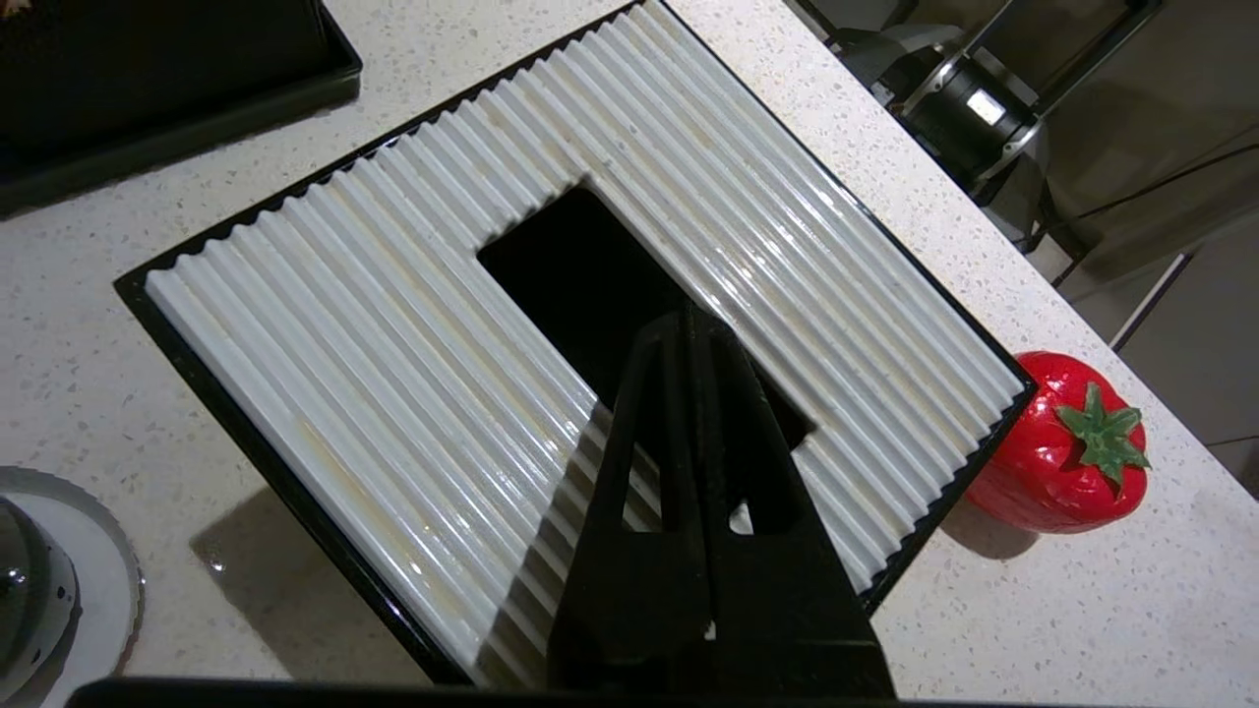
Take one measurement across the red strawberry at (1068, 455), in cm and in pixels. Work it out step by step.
Physical size ≈ 7.1 cm
Edge pixels: (1040, 533), (1100, 373)
Size in the image = sqrt((1100 - 1040)^2 + (533 - 373)^2) = 171 px
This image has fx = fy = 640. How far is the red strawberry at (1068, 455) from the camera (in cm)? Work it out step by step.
Depth = focal length * physical size / size in the image = 640 * 7.1 / 171 = 26.6 cm
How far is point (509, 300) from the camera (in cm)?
12.1
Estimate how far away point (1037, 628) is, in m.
0.284
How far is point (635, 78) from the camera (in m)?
0.142
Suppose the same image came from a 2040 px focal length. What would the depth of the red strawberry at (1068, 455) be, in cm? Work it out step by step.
Depth = focal length * physical size / size in the image = 2040 * 7.1 / 171 = 84.7 cm
